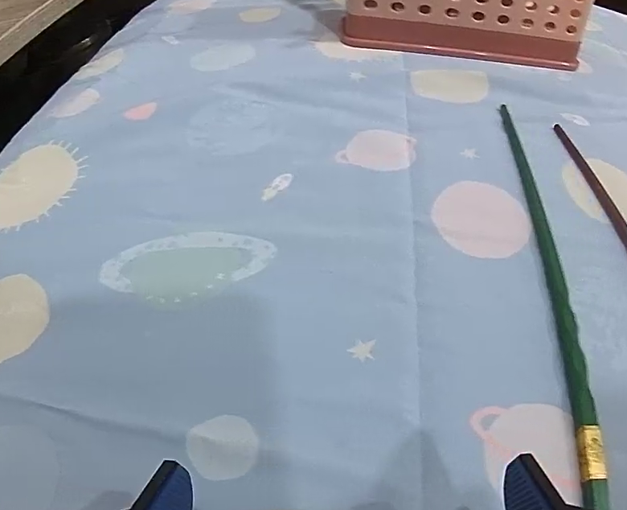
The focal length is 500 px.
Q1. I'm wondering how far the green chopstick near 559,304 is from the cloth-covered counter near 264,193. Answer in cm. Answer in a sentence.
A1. The estimated distance from the green chopstick near 559,304 to the cloth-covered counter near 264,193 is 14.0 cm.

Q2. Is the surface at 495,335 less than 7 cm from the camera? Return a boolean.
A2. False

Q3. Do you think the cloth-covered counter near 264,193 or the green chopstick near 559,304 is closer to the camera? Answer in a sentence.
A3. Between the cloth-covered counter near 264,193 and the green chopstick near 559,304, the one more in the foreground is the green chopstick.

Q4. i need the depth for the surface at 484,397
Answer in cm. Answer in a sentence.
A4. The distance from the camera to the surface at 484,397 is 15.9 cm.

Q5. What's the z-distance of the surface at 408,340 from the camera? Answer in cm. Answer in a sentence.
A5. The estimated depth of the surface at 408,340 from the camera is 17.6 cm.

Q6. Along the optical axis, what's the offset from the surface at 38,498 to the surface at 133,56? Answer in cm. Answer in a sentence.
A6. The surface at 133,56 is more remote from the camera than the surface at 38,498 by 20.4 cm.

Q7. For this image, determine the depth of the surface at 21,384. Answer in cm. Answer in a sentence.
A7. The surface at 21,384 appears at a camera distance of 16.7 cm.

